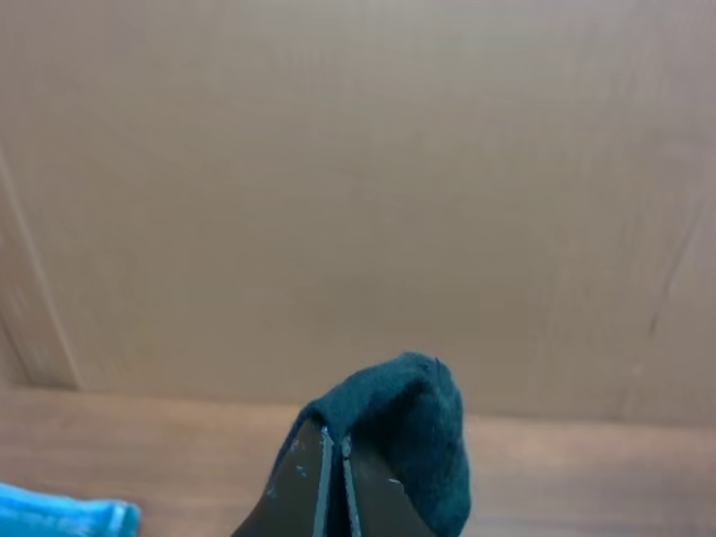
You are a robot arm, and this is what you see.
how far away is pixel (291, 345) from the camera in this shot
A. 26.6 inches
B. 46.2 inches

A

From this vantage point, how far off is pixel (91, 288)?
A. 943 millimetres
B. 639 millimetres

B

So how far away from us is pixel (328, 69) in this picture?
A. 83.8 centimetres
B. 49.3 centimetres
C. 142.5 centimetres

B

